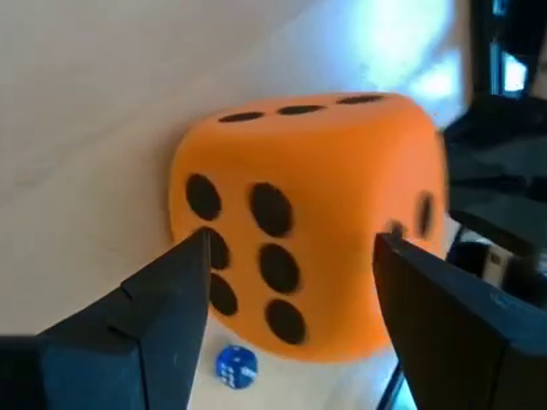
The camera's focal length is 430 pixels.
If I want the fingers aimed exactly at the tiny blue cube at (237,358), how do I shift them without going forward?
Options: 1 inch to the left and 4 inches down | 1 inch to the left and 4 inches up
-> 1 inch to the left and 4 inches down
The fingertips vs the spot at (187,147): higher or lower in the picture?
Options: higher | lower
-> lower
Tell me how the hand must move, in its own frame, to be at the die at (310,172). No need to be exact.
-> 0 inches to the right, 0 inches up and 1 inch forward
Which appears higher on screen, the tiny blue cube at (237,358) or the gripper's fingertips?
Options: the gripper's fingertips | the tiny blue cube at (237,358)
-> the gripper's fingertips
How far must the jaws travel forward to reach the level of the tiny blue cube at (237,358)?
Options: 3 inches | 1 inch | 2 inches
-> 3 inches
